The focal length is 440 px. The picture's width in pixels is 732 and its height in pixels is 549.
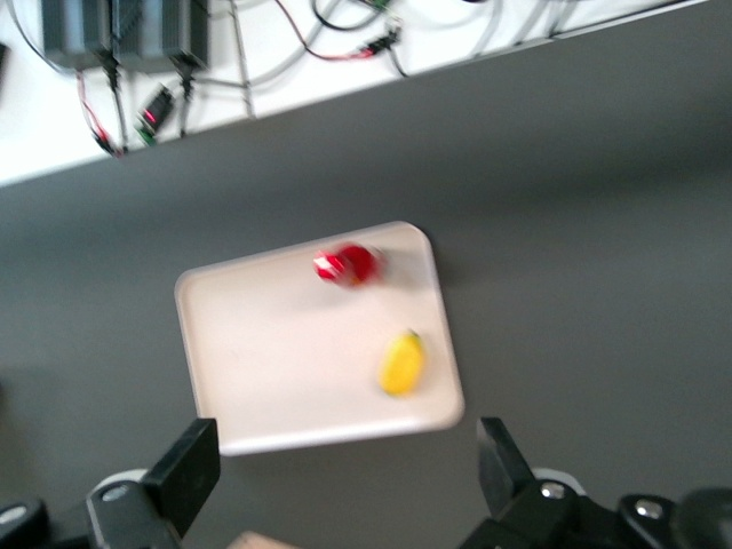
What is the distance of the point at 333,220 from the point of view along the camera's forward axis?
1.954ft

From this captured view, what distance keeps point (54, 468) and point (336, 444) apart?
1.519ft

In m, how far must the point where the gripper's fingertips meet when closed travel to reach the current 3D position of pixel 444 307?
0.42

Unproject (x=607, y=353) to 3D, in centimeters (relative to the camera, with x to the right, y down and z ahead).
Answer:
(28.7, 9.6, 53.1)

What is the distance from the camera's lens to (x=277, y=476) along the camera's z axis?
0.61 metres

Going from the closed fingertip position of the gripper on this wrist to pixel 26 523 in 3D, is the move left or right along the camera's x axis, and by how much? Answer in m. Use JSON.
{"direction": "left", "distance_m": 0.062}

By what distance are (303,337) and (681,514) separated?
53.9 centimetres

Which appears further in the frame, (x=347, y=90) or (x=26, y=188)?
(x=26, y=188)

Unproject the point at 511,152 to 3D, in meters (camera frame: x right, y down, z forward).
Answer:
(0.177, -0.154, 0.552)

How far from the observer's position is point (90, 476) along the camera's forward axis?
0.67 meters

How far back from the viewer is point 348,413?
589 millimetres

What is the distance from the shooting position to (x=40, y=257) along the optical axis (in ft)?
2.26

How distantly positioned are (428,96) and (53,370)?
0.70 metres

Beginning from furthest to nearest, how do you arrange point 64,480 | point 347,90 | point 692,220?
point 64,480, point 347,90, point 692,220

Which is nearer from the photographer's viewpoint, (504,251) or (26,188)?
(504,251)

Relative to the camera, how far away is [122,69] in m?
0.66

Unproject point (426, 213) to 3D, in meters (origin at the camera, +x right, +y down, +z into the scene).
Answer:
(0.071, -0.080, 0.572)

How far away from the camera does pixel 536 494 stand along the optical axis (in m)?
0.09

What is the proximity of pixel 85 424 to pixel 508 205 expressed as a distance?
27.58 inches

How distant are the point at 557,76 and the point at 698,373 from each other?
0.40 meters

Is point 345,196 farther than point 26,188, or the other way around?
point 26,188

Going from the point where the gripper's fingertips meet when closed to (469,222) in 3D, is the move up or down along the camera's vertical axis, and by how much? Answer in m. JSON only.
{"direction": "up", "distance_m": 0.120}

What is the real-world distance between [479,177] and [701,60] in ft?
0.93

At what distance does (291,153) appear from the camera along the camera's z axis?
0.61 m

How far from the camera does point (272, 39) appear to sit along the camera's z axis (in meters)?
0.62

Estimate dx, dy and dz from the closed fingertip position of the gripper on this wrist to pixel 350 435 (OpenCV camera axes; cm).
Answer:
(-1.8, 16.1, 43.3)

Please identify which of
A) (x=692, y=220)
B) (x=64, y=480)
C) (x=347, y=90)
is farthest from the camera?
(x=64, y=480)
